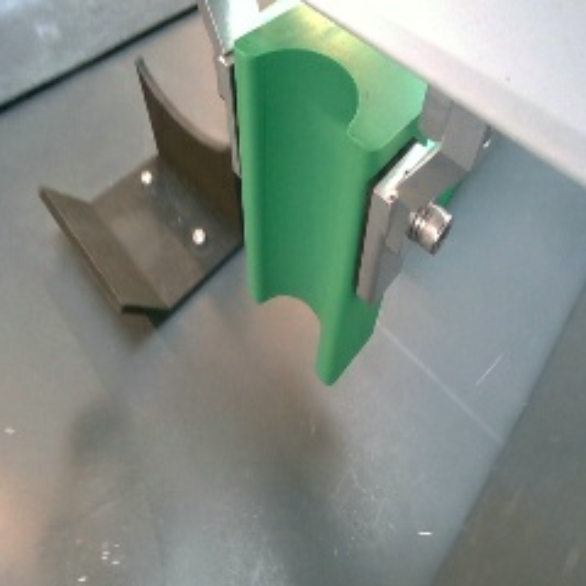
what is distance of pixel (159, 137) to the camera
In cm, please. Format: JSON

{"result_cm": 33.2}

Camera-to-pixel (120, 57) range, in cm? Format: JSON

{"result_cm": 44.3}

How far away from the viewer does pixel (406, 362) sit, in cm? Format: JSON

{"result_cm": 25.9}

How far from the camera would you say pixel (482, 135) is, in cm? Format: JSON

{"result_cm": 8.6}

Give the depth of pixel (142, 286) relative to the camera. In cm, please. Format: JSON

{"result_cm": 27.1}

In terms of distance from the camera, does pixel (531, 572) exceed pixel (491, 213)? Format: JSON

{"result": false}

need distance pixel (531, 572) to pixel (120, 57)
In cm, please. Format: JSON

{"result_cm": 51.2}

